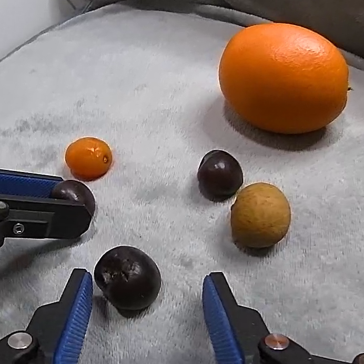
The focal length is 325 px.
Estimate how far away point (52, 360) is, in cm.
7.0
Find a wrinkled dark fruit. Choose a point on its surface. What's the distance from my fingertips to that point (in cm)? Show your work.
Where the fingertips would meet: at (146, 286), depth: about 12.9 cm
Wrinkled dark fruit: at (127, 277), depth: about 11.9 cm
Forward = object depth - fingertip depth = 11.9 - 12.9 = -1.0 cm
Right of the fingertips: about -0.7 cm
Down from the fingertips: about -0.6 cm
Total distance = sqrt(forward^2 + right^2 + down^2) = sqrt((-1.0)^2 + (-0.7)^2 + (-0.6)^2) = 1.4 cm
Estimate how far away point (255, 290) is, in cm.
12.5
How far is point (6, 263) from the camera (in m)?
0.16
